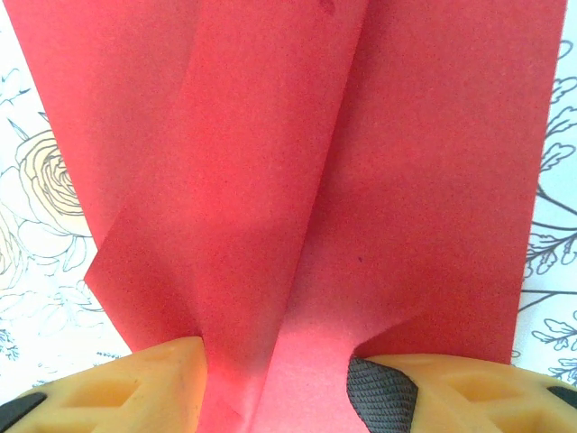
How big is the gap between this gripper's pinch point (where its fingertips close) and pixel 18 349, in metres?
0.08

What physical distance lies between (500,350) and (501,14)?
5.9 centimetres

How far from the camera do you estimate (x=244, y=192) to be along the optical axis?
2.47 inches

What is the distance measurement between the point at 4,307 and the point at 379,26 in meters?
0.11

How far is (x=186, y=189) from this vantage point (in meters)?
0.07

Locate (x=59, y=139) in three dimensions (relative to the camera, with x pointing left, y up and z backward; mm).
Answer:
(44, 15, -67)

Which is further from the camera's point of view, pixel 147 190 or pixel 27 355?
pixel 27 355

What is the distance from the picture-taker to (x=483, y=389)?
6.6 centimetres

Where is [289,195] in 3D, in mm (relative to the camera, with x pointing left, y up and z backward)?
(0, 4, -61)

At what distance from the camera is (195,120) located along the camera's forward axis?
5.9 centimetres

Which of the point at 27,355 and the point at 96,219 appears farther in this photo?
the point at 27,355

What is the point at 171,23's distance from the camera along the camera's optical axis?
2.11 inches

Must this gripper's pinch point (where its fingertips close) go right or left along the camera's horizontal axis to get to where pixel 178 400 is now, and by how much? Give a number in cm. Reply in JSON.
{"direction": "left", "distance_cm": 2.4}

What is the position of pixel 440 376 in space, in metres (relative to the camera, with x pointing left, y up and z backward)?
(-0.029, -0.031, -0.067)

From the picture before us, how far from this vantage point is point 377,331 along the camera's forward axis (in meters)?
0.07

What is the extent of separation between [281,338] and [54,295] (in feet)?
0.19

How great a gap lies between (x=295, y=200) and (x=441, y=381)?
0.142 feet

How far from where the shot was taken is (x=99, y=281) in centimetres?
7.9

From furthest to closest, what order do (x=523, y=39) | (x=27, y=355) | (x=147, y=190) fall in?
(x=27, y=355), (x=147, y=190), (x=523, y=39)

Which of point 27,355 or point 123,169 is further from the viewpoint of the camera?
point 27,355

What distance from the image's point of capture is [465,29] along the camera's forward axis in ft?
0.16

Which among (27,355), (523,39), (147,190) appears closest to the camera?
(523,39)

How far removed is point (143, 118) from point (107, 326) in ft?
0.18

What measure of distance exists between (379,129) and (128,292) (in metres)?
0.06

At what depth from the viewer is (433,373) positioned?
0.07 m

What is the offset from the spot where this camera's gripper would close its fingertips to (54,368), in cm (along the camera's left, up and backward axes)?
(6.8, -0.7, -0.5)
